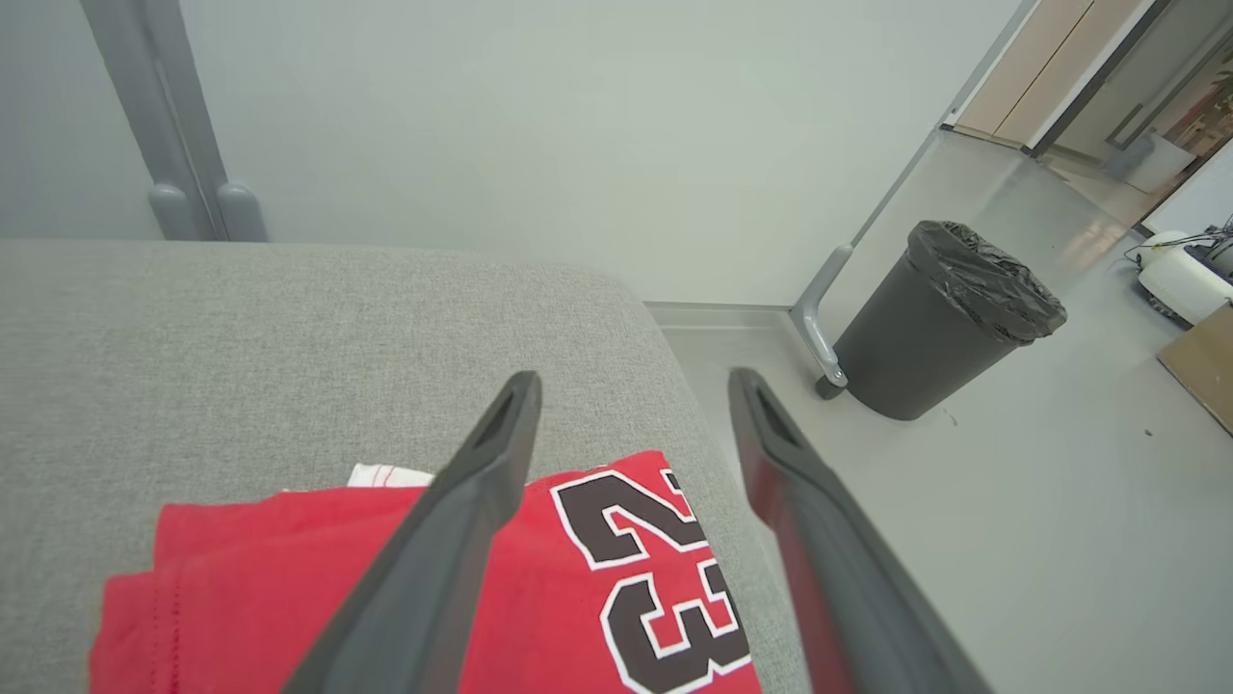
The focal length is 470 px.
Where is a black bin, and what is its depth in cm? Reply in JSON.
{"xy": [944, 319], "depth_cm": 79.6}
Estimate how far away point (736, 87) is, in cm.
62.6
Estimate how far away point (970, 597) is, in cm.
80.1
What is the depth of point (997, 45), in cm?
67.1
